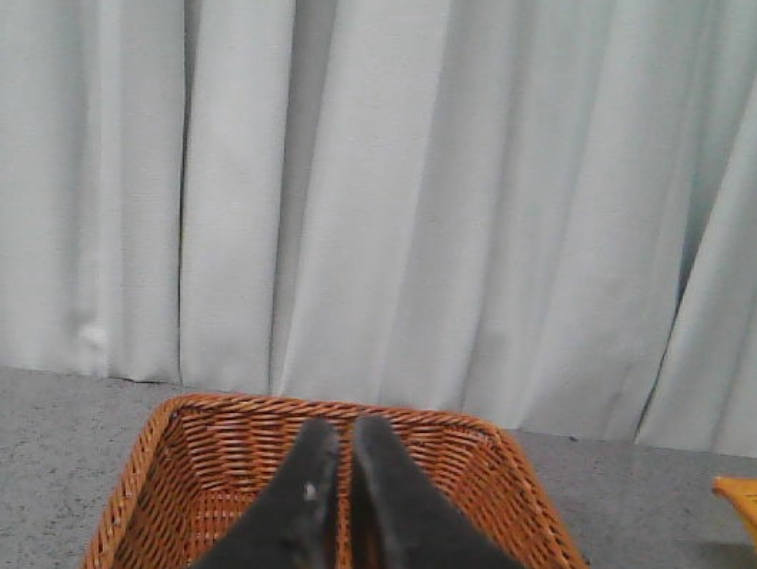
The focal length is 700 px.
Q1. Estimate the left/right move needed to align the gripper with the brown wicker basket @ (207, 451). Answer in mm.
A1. 88mm left

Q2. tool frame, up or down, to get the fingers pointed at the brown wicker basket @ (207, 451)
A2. down

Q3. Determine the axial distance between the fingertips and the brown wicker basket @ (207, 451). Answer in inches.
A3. 12.5in

